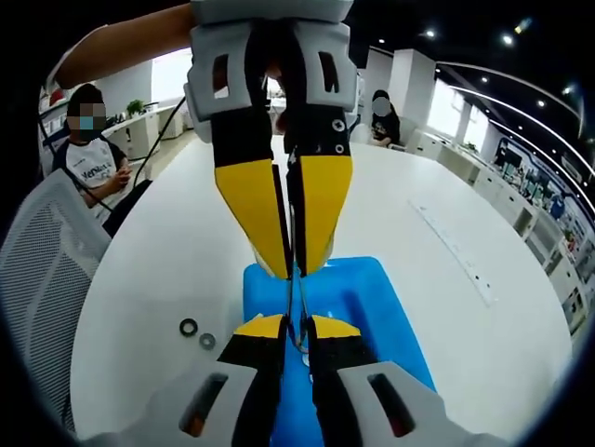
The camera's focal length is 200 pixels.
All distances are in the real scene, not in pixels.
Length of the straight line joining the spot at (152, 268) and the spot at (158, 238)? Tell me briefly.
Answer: Straight line: 2.2 inches.
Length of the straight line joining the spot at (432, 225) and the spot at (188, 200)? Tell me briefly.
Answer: Straight line: 18.2 inches.
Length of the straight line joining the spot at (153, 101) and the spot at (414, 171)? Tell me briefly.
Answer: Straight line: 203.4 inches.
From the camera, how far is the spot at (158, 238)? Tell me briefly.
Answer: Roughly 8.9 inches.
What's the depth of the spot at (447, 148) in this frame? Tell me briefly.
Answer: Roughly 81.5 inches from the viewpoint.
